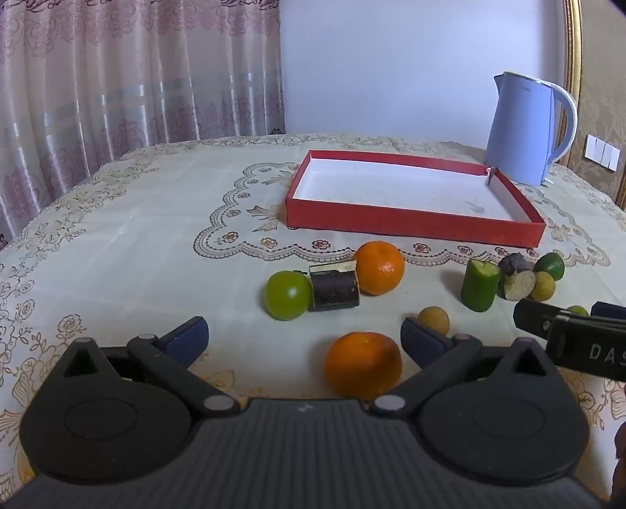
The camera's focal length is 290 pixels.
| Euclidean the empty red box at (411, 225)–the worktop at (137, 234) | 12.1 inches |
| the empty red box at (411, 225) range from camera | 11.1 inches |
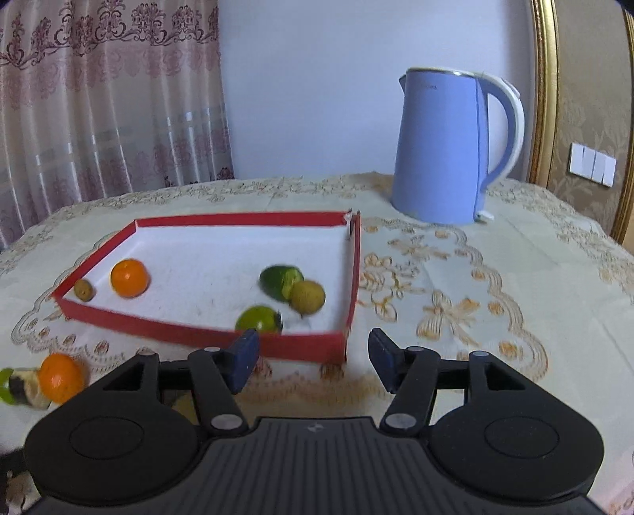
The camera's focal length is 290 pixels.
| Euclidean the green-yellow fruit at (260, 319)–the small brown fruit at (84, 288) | 8.6 inches |
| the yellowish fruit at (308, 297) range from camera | 9.2 inches |
